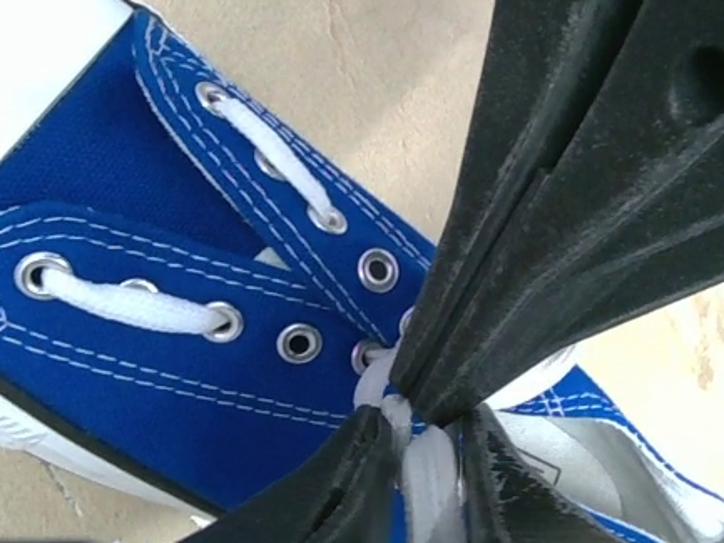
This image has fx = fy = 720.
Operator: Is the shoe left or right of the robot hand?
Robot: left
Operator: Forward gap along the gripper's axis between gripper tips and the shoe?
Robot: 1.8 cm
